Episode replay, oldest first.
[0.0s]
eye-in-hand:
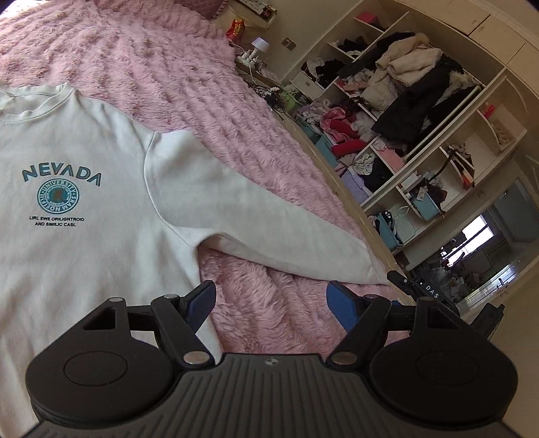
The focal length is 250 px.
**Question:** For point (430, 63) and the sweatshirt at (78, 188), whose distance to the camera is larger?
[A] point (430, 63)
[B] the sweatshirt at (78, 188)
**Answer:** [A] point (430, 63)

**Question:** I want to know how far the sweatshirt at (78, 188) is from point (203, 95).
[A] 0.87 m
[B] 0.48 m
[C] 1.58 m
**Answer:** [B] 0.48 m

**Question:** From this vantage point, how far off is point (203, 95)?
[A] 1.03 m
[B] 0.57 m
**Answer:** [B] 0.57 m

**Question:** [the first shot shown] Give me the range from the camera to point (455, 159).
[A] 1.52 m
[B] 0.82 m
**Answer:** [A] 1.52 m

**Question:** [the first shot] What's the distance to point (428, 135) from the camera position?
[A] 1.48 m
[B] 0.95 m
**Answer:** [A] 1.48 m

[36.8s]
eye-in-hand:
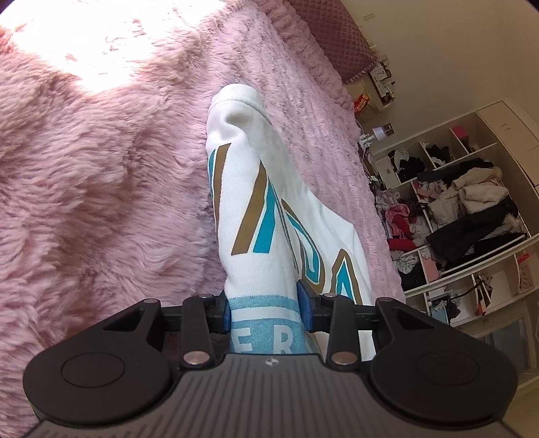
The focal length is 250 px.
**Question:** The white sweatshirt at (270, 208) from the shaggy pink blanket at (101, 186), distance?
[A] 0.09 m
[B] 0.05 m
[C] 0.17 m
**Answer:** [A] 0.09 m

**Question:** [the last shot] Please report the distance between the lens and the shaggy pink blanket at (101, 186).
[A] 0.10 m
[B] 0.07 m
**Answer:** [A] 0.10 m

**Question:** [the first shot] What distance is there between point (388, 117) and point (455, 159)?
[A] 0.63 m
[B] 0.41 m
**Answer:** [A] 0.63 m

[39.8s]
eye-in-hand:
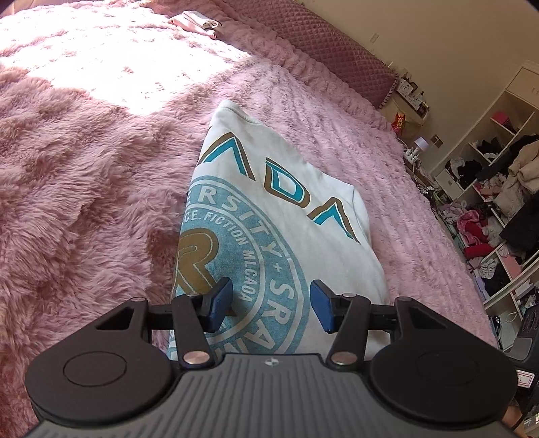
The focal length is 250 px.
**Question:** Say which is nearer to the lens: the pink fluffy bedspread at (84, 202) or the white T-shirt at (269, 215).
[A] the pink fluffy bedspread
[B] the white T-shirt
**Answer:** [A] the pink fluffy bedspread

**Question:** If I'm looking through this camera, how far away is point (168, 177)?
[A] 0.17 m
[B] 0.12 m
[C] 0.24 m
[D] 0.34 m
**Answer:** [C] 0.24 m

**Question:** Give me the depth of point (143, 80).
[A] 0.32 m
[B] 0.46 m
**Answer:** [A] 0.32 m

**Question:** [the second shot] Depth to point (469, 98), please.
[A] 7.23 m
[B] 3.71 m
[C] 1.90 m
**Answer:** [C] 1.90 m

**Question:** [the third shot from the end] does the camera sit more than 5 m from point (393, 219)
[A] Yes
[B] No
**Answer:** [B] No

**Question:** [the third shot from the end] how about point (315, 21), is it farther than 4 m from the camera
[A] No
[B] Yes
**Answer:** [A] No

